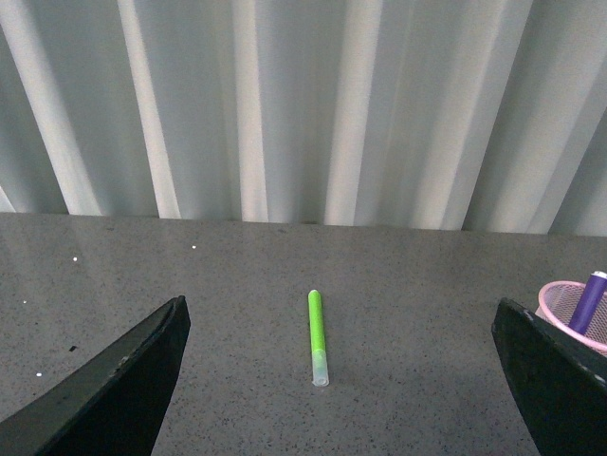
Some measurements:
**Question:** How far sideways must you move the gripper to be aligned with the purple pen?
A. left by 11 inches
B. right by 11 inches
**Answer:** B

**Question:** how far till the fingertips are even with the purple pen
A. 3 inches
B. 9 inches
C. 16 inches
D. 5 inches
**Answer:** B

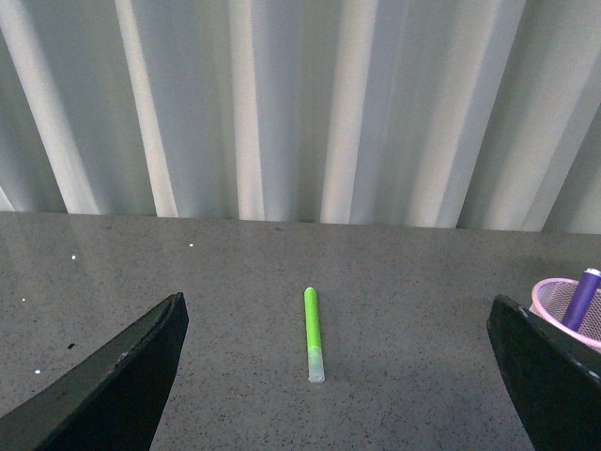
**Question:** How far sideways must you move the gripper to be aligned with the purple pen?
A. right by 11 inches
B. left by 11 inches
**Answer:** A

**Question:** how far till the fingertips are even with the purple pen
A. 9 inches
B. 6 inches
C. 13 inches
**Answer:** A

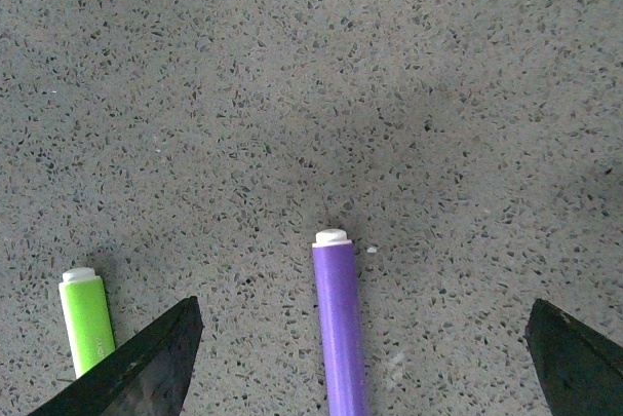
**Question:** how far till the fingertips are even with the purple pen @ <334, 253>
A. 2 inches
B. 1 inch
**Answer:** A

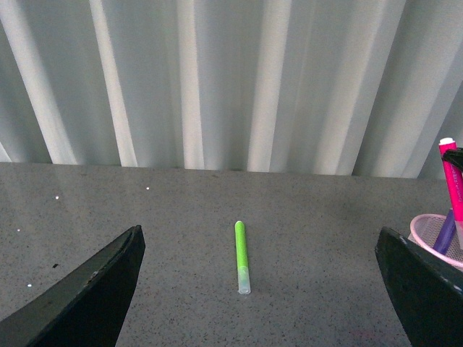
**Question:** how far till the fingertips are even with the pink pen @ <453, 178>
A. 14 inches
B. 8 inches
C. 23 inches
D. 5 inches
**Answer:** B

